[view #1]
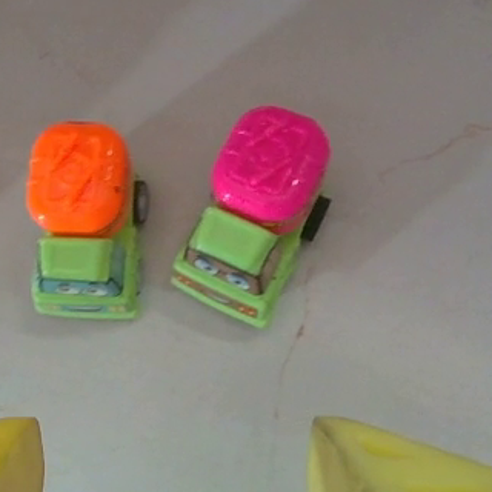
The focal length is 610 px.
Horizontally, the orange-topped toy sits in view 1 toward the left.
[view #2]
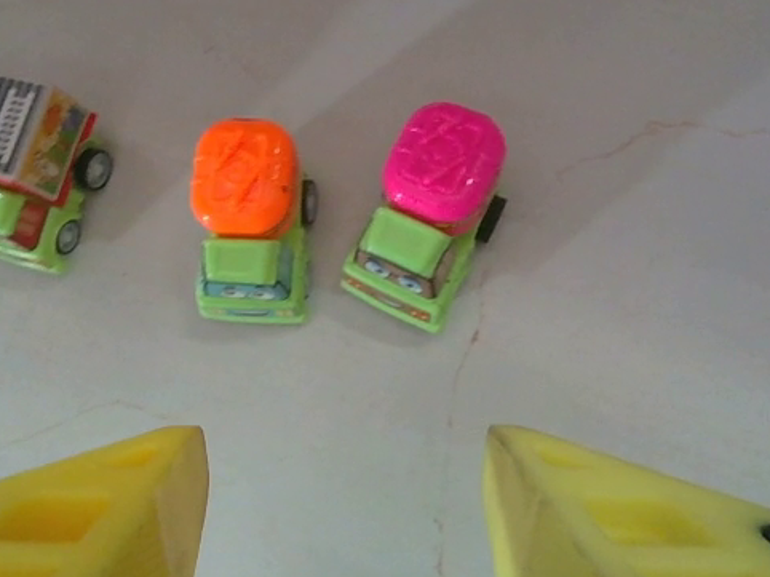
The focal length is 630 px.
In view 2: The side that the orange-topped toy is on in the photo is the left.
